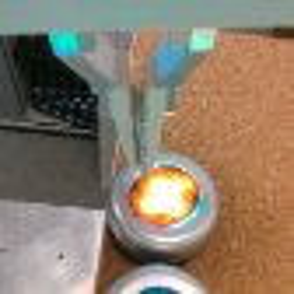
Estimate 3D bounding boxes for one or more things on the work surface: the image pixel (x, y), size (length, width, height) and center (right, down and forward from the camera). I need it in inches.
- round silver container: [152, 243], [2.6, 2.5, 1.6], [0.4, 1.7, 9.2] in

